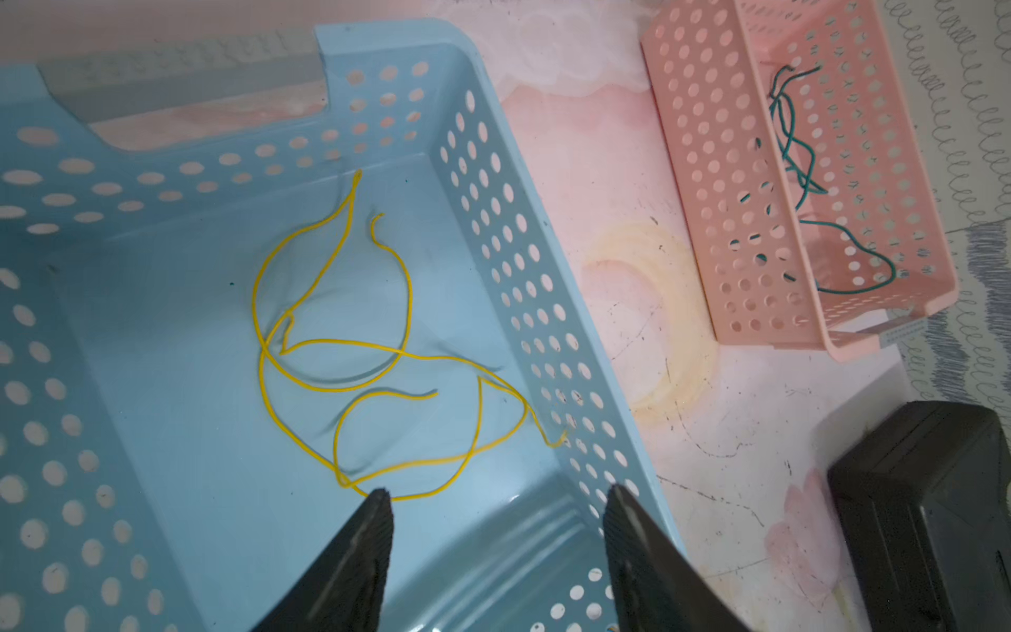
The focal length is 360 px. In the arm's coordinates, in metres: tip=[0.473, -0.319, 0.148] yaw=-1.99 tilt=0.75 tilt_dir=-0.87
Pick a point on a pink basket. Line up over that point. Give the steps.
Pink basket: at (717, 47)
Going straight down, the gripper lands at: (421, 441)
Gap right in the image ≈ 0.191 m
Gap up in the image ≈ 0.252 m
Image right, in the arm's axes = (cos(yaw), sin(yaw)) = (cos(-1.99), sin(-1.99)) = (-0.407, -0.913)
Image up, in the arm's axes = (-sin(yaw), cos(yaw)) = (0.913, -0.407)
Move = gap right × image right + gap up × image up = 0.191 × (-0.407, -0.913) + 0.252 × (0.913, -0.407) = (0.152, -0.277) m
Target = tip + move = (0.473, -0.319) + (0.152, -0.277) = (0.625, -0.596) m
Length of the move = √(0.152² + (-0.277)²) = 0.316 m
Lined up already (within 0.02 m)? 0.316 ≥ 0.02, so no
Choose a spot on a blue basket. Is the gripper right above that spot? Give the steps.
Blue basket: at (170, 514)
Going straight down, the gripper lands at: (421, 441)
Gap right in the image ≈ -0.112 m
Gap up in the image ≈ -0.024 m
Image right, in the arm's axes = (cos(yaw), sin(yaw)) = (cos(-1.99), sin(-1.99)) = (-0.407, -0.913)
Image up, in the arm's axes = (-sin(yaw), cos(yaw)) = (0.913, -0.407)
Move = gap right × image right + gap up × image up = -0.112 × (-0.407, -0.913) + (-0.024) × (0.913, -0.407) = (0.024, 0.112) m
Target = tip + move = (0.473, -0.319) + (0.024, 0.112) = (0.497, -0.207) m
Length of the move = √(0.024² + 0.112²) = 0.115 m
Lined up (within 0.02 m)? 0.115 ≥ 0.02, so no
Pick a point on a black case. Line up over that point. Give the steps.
Black case: at (918, 485)
Going straight down, the gripper lands at: (421, 441)
Gap right in the image ≈ 0.391 m
Gap up in the image ≈ -0.049 m
Image right, in the arm's axes = (cos(yaw), sin(yaw)) = (cos(-1.99), sin(-1.99)) = (-0.407, -0.913)
Image up, in the arm's axes = (-sin(yaw), cos(yaw)) = (0.913, -0.407)
Move = gap right × image right + gap up × image up = 0.391 × (-0.407, -0.913) + (-0.049) × (0.913, -0.407) = (-0.204, -0.337) m
Target = tip + move = (0.473, -0.319) + (-0.204, -0.337) = (0.269, -0.656) m
Length of the move = √((-0.204)² + (-0.337)²) = 0.394 m
Lined up already (within 0.02 m)? 0.394 ≥ 0.02, so no
